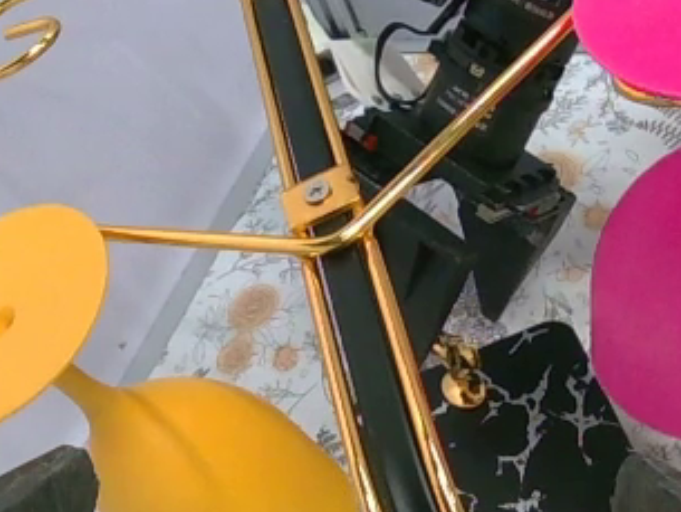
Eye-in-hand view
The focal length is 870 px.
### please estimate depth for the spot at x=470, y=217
513 mm

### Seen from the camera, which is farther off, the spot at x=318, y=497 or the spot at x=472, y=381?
The spot at x=472, y=381

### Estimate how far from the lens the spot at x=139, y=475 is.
281 mm

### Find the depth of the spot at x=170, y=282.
669 mm

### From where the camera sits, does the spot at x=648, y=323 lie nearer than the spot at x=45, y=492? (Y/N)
N

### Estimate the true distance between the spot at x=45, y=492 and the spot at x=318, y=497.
199 mm

